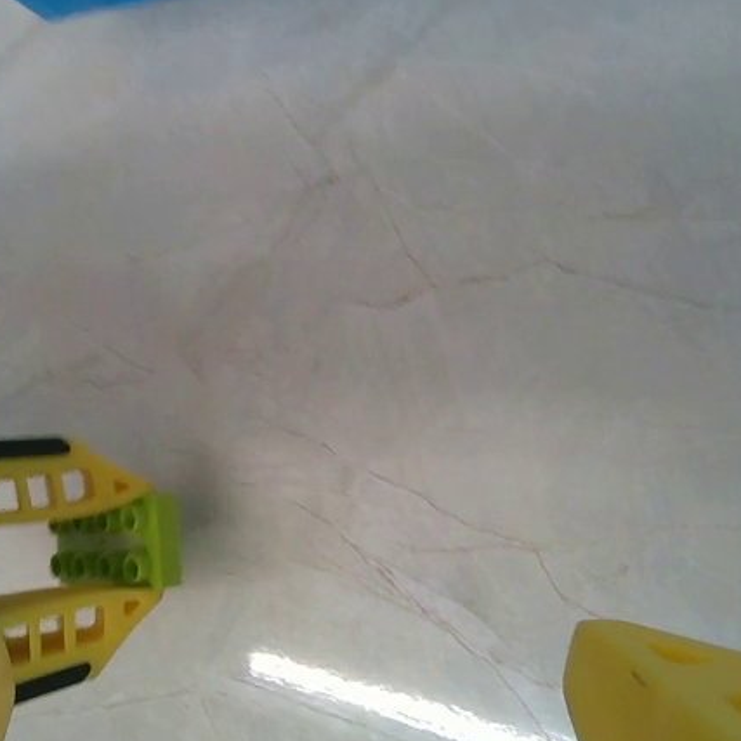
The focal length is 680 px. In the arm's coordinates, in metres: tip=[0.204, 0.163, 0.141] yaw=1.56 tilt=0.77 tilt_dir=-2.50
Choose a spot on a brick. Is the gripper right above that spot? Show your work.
Brick: pixel (118, 542)
Spot straight below the gripper: (509, 564)
Gap right in the picture ≈ -0.121 m
Gap up in the picture ≈ 0.007 m
Picture right, in the arm's axes = (cos(yaw), sin(yaw)) = (cos(1.56), sin(1.56)) = (0.011, 1.000)
Picture up, in the arm's axes = (-sin(yaw), cos(yaw)) = (-1.000, 0.011)
Move = gap right · picture right + gap up · picture up = -0.121 · (0.011, 1.000) + 0.007 · (-1.000, 0.011) = (-0.008, -0.121) m
Target = tip + move = (0.204, 0.163) + (-0.008, -0.121) = (0.196, 0.042) m
Length of the move = √((-0.008)² + (-0.121)²) = 0.121 m
Lined up (within 0.02 m)? 0.121 ≥ 0.02, so no
